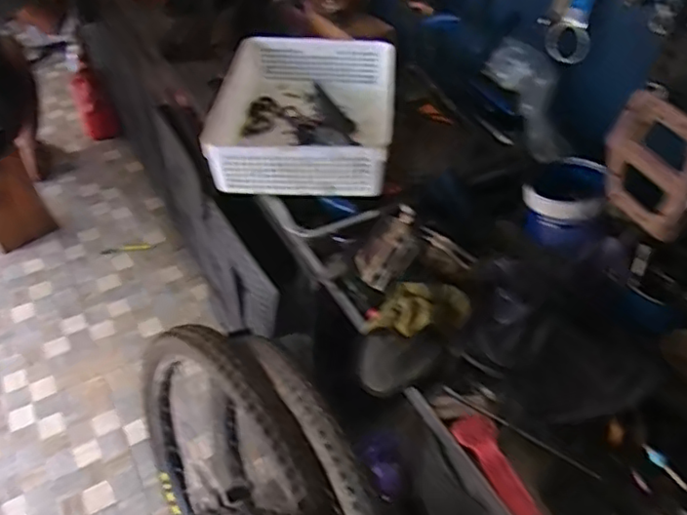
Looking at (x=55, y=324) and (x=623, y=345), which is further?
(x=55, y=324)

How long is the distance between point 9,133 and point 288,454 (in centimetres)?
143.0

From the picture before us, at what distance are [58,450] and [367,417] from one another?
0.841 m

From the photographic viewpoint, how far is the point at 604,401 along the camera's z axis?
64.6cm

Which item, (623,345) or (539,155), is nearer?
(623,345)

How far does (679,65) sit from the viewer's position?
2.300 ft

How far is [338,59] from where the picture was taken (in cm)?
100.8

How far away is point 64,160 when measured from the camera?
7.442 ft

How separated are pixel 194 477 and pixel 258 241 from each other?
1.697ft

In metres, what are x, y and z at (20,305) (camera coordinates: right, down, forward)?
(-0.966, 0.145, 1.813)

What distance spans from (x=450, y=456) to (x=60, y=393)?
1.311 m

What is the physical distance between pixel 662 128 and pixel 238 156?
1.565 ft

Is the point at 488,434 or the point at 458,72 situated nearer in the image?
the point at 488,434

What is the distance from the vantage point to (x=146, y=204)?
7.113 feet

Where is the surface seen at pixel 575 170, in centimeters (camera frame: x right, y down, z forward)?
(30.8, -11.6, 80.4)

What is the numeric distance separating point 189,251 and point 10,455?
0.756 metres

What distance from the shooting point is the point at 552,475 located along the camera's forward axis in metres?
0.636

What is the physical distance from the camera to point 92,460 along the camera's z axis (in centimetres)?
150.8

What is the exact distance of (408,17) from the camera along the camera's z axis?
1117mm

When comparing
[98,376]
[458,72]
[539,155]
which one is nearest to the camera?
[539,155]

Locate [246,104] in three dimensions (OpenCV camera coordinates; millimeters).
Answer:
(-150, -236, 936)

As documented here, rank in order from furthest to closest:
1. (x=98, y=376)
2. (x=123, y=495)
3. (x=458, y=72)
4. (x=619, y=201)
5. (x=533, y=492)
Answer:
1. (x=98, y=376)
2. (x=123, y=495)
3. (x=458, y=72)
4. (x=533, y=492)
5. (x=619, y=201)

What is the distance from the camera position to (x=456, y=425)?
66.4cm
